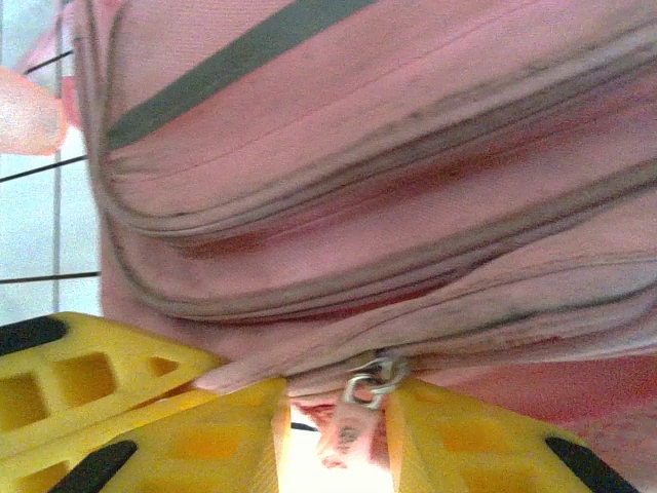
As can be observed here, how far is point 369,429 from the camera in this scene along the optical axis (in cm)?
9.0

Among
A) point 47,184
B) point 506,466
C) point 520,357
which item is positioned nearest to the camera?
point 506,466

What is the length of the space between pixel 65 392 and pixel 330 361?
2.22 inches

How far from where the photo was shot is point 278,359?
95mm

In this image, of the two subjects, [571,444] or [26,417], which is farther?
[26,417]

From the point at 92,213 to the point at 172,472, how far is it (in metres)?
0.331

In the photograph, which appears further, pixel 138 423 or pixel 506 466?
pixel 138 423

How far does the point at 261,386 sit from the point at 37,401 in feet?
0.152

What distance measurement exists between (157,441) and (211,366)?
33mm

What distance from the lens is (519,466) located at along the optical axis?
0.188ft

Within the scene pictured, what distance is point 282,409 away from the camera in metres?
0.083

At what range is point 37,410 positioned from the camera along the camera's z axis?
0.083m

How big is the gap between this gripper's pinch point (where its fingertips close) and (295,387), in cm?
1.0

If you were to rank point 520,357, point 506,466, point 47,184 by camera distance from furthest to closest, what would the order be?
point 47,184 → point 520,357 → point 506,466

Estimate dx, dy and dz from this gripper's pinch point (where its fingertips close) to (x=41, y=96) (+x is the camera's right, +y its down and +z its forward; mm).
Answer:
(-245, -166, 247)

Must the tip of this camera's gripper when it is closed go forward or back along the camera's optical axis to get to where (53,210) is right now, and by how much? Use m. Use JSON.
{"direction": "forward", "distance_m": 0.264}

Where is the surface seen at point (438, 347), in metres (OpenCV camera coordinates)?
(0.023, 0.020, 0.085)

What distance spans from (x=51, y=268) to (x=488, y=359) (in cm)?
38.6

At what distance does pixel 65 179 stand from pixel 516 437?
15.75 inches

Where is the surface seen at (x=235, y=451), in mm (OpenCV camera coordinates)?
(-14, 31, 63)

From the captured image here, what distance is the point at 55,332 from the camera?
0.089m

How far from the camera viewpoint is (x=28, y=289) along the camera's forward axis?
0.366 m

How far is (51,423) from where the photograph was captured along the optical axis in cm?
8.0

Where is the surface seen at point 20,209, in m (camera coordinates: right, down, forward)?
(-0.292, -0.040, 0.380)

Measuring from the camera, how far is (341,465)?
0.097 meters

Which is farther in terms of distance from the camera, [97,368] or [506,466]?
[97,368]

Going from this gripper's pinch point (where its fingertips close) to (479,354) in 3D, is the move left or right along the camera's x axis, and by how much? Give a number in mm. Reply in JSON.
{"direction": "right", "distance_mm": 30}
